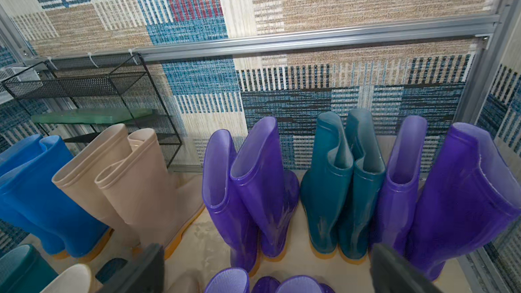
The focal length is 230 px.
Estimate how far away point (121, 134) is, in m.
0.509
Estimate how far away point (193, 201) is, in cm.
63.0
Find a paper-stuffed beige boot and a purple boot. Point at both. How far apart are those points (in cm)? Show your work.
Paper-stuffed beige boot: pixel (158, 209), depth: about 49.9 cm
Purple boot: pixel (473, 198), depth: about 30.5 cm
Difference across the image: about 52.5 cm
Depth difference = 49.9 - 30.5 = 19.4 cm
Distance = sqrt(difference across the image^2 + depth difference^2) = sqrt(52.5^2 + 19.4^2) = 56.0 cm
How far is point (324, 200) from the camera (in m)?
0.409
